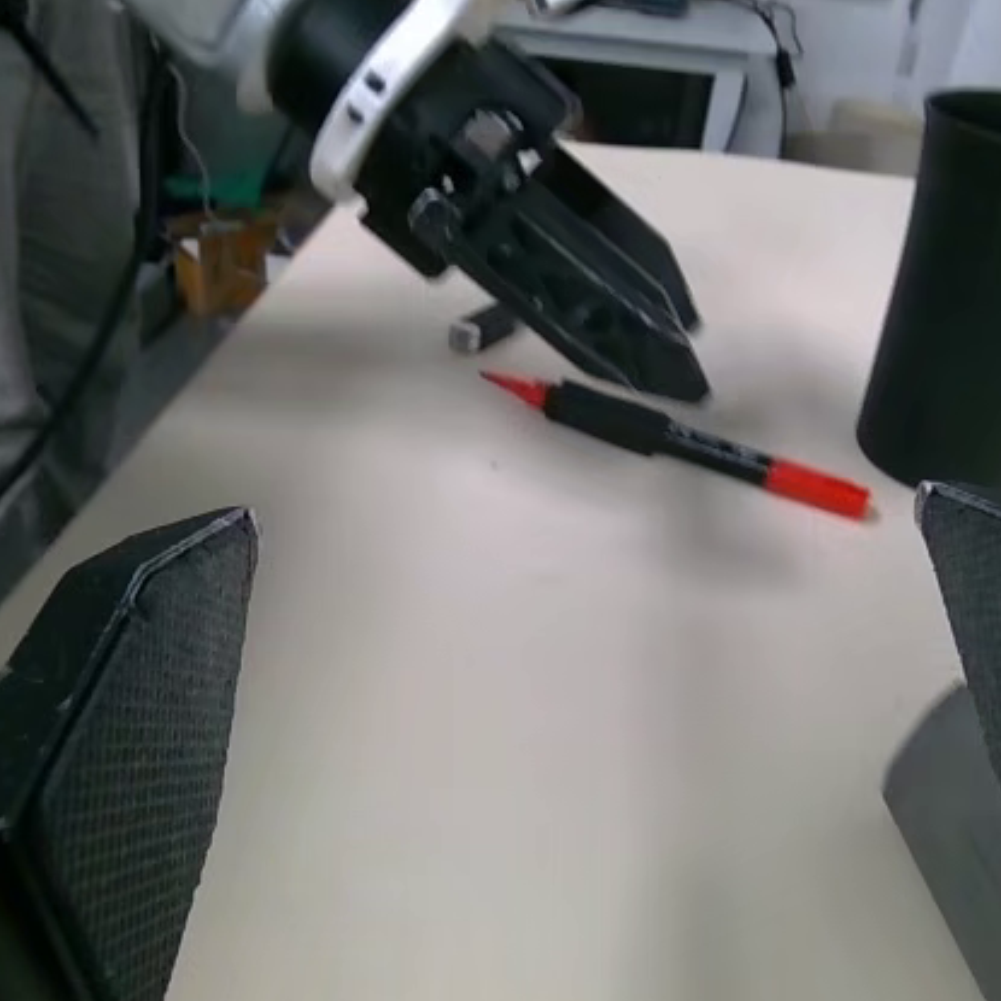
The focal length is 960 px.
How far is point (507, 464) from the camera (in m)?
0.323
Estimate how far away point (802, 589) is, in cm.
28.0
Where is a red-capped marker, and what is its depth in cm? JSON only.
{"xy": [621, 423], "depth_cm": 33.0}
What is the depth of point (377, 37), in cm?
24.8
